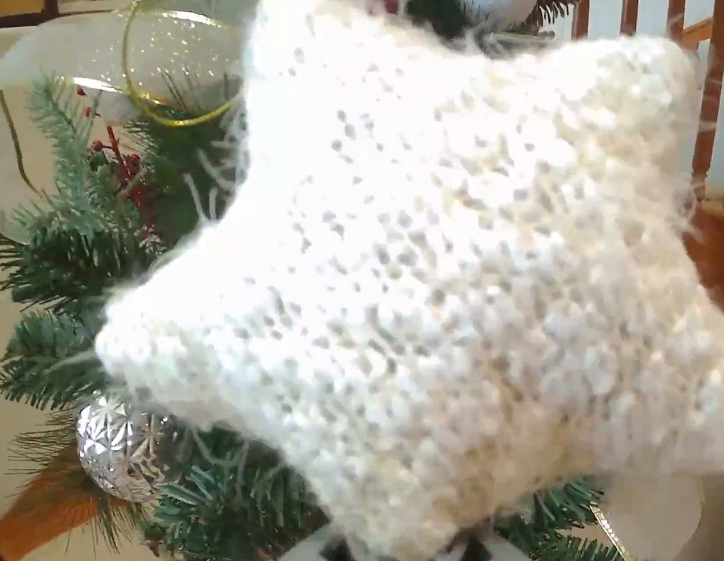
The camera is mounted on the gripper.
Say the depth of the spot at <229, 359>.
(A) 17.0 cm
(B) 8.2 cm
B

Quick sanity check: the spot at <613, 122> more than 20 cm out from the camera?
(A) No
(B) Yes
A

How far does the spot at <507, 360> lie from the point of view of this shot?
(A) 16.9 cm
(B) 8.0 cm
B

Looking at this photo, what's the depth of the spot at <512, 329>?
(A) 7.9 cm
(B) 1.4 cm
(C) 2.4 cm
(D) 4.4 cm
A

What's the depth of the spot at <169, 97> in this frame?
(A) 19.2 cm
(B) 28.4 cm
B

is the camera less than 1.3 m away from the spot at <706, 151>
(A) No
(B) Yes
B

